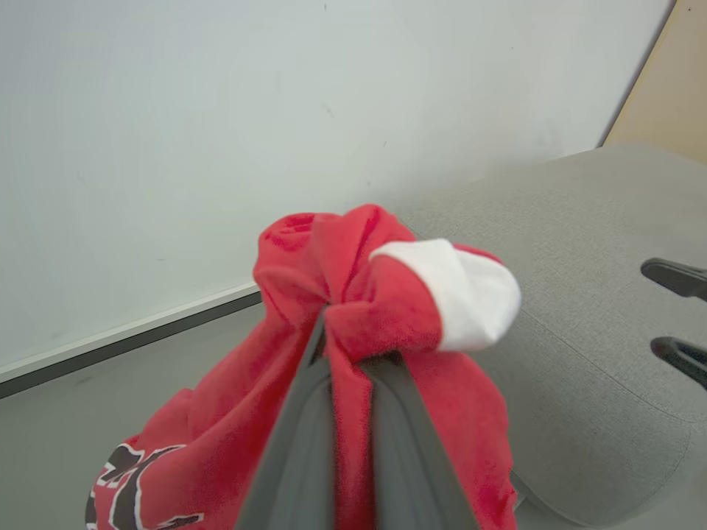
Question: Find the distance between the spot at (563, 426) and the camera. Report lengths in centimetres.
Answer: 44.8 centimetres.

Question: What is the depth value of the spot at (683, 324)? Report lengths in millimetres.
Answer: 464 millimetres.

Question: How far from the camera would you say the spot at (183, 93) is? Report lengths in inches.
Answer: 21.4 inches.

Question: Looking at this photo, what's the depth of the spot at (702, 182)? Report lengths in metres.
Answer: 0.839 metres.

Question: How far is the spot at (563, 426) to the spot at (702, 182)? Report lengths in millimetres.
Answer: 787 millimetres.

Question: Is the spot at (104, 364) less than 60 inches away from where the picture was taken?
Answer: Yes.

